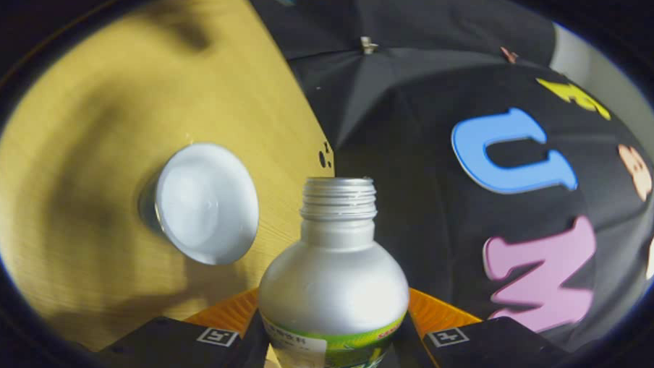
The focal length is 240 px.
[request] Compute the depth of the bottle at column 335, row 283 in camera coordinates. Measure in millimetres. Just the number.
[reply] 81
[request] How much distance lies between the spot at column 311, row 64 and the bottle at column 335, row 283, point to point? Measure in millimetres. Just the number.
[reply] 1027
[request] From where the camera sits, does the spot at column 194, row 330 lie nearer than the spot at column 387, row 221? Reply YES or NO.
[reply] YES
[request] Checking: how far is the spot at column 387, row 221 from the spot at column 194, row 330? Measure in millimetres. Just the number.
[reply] 692
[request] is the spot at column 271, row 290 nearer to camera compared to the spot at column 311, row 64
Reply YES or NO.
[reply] YES
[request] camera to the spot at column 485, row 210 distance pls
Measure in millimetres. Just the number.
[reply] 581
